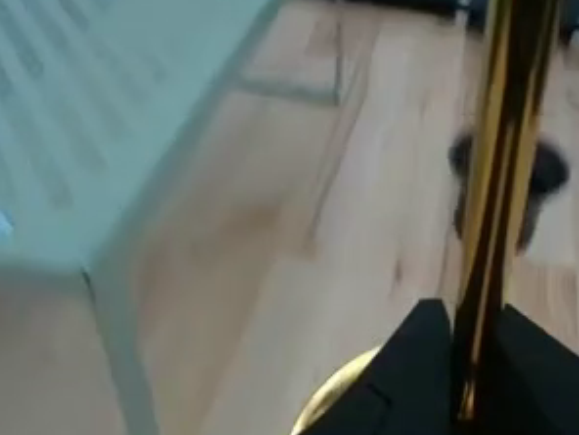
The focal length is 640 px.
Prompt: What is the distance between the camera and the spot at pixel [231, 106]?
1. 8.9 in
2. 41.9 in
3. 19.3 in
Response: 3. 19.3 in

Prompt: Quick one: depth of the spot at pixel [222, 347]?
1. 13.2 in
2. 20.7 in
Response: 1. 13.2 in

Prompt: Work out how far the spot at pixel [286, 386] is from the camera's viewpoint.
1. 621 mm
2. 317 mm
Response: 2. 317 mm

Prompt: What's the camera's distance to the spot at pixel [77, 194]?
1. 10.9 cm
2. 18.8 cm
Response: 2. 18.8 cm

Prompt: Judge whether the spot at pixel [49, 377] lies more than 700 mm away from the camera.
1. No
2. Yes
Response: 1. No

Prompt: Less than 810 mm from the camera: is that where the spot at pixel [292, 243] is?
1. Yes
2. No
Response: 1. Yes

